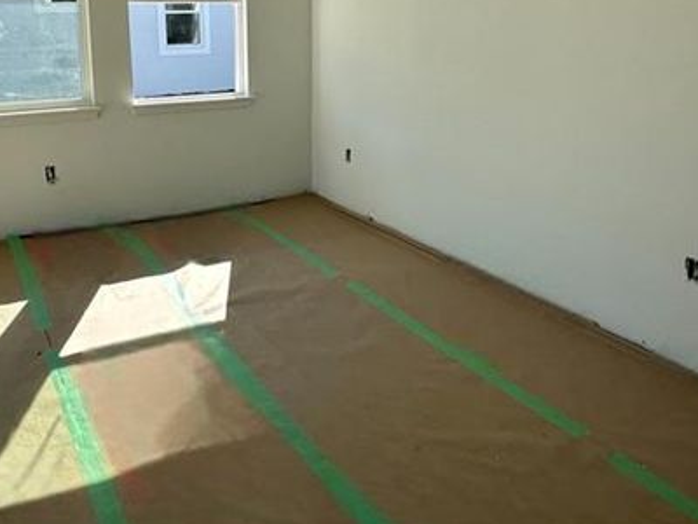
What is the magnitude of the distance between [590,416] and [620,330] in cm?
65

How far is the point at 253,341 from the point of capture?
307 centimetres

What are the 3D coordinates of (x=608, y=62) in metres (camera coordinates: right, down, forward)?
(1.07, -0.86, 2.91)

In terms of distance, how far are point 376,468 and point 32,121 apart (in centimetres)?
298

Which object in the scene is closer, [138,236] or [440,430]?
[440,430]

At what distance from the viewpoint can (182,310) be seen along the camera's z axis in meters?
3.31

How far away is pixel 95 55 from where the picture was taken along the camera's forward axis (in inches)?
157

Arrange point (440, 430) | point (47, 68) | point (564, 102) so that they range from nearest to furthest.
point (440, 430) < point (564, 102) < point (47, 68)

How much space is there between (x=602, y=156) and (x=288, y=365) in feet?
5.27

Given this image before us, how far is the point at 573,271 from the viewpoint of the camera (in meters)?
3.34

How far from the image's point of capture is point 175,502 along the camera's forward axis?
2.14m

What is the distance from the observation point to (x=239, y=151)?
4804 millimetres

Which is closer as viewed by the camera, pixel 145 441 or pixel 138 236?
pixel 145 441

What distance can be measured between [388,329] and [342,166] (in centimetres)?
186

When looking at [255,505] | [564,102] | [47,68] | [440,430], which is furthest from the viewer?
[47,68]

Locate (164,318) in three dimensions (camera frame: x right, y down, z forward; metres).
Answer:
(-0.88, 0.24, 3.21)

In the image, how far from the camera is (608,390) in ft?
9.31

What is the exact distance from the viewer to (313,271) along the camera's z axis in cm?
384

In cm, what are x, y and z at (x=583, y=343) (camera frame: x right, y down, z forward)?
(97, 30, 318)

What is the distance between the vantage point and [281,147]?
5.00 m

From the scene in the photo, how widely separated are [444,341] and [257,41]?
258 cm

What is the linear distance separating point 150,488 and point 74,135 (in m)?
2.69

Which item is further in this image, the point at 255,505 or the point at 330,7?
the point at 330,7
